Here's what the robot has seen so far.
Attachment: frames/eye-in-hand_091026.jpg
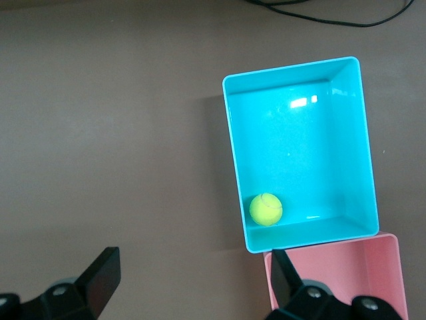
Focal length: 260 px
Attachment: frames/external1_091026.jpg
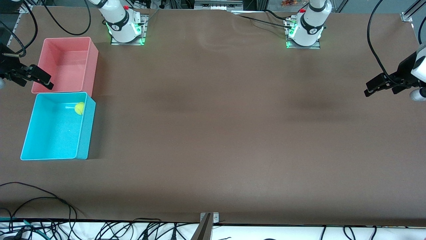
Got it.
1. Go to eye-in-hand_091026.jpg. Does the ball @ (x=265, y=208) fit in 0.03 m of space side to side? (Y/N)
N
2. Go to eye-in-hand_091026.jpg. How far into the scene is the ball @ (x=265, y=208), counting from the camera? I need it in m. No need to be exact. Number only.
0.51
